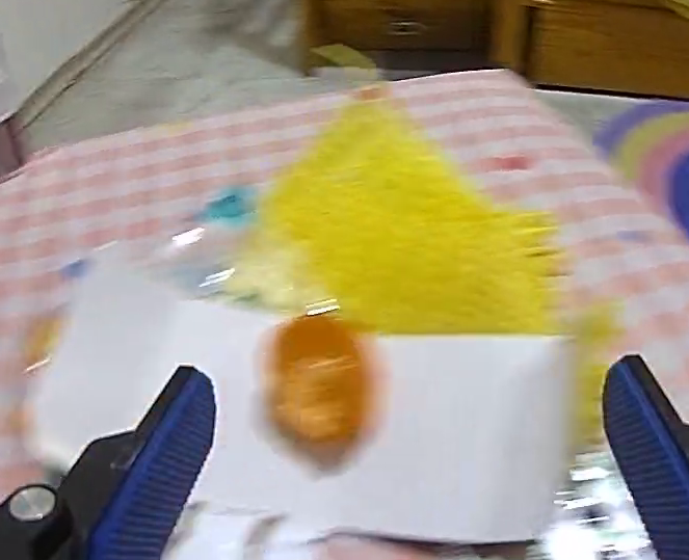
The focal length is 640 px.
Q: Locate a shiny foil packet with one point.
A: x=556, y=543
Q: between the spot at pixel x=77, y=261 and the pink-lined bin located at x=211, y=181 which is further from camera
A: not visible
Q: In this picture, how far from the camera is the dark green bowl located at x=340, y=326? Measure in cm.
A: no dark green bowl in this image
